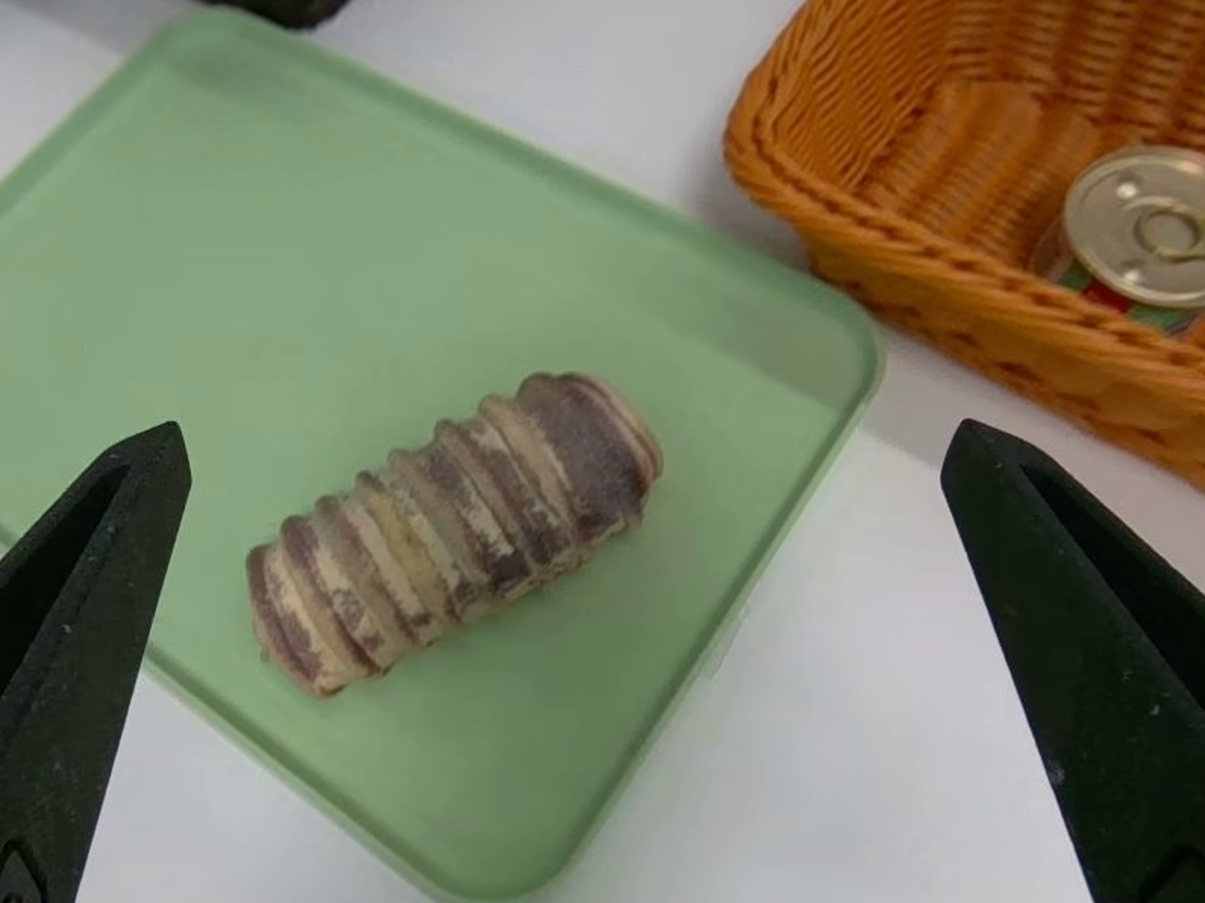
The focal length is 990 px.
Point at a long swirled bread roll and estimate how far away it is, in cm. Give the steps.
Position in the image: (487, 509)
Opposite edges: (256, 633), (642, 422)
Apparent size = √((642 − 256)² + (633 − 422)²) = 440 px
True size ≈ 15.0 cm
Distance = focal length × true size ÷ apparent size = 990 × 15.0 ÷ 440 = 33.8 cm
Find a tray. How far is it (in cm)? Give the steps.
Position in the image: (278, 259)
Opposite edges: (154, 666), (551, 159)
Apparent size = √((551 − 154)² + (666 − 159)²) = 644 px
True size ≈ 26.8 cm
Distance = focal length × true size ÷ apparent size = 990 × 26.8 ÷ 644 = 41.2 cm
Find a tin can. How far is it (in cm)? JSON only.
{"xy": [1154, 244], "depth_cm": 33.4}
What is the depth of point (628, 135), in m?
0.44
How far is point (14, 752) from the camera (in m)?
0.07
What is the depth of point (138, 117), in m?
0.48
